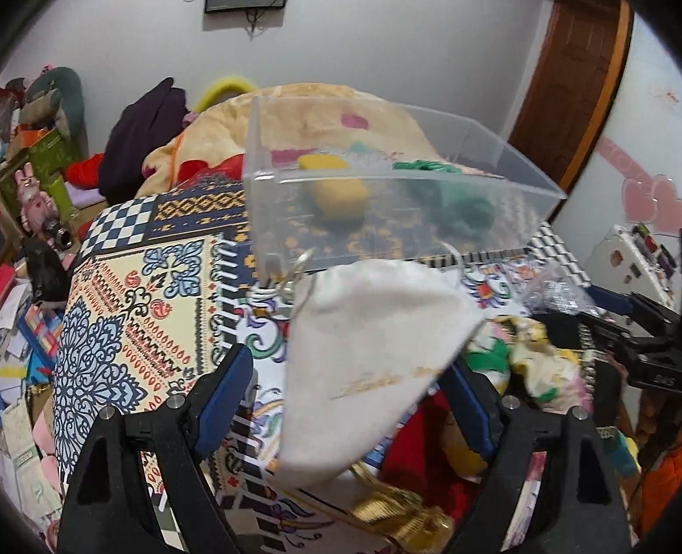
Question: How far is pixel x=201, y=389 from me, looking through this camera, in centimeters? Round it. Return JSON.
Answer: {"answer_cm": 7}

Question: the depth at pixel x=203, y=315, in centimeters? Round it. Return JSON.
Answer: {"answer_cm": 14}

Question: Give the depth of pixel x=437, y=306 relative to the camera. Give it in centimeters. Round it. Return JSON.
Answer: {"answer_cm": 11}

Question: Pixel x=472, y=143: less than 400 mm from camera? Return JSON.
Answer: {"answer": true}

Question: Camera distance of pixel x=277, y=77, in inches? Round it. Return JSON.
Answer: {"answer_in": 44}

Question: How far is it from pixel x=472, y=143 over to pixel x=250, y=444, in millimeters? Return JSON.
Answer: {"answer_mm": 356}

